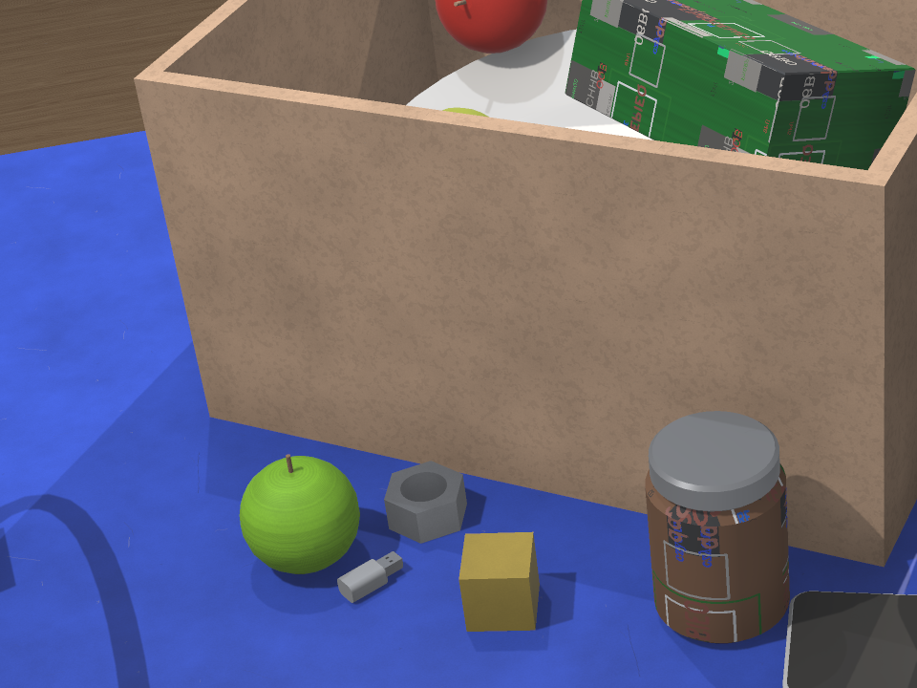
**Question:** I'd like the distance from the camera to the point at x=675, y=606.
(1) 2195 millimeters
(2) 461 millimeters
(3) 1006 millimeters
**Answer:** 3

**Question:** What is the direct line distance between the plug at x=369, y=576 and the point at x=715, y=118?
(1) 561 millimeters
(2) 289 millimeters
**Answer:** 2

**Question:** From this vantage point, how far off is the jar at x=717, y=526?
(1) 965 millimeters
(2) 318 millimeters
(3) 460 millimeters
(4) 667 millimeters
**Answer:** 1

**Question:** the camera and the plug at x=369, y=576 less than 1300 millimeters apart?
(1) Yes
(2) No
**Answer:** 1

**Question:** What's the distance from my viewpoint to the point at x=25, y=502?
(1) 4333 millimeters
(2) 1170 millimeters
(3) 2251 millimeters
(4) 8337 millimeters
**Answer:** 2

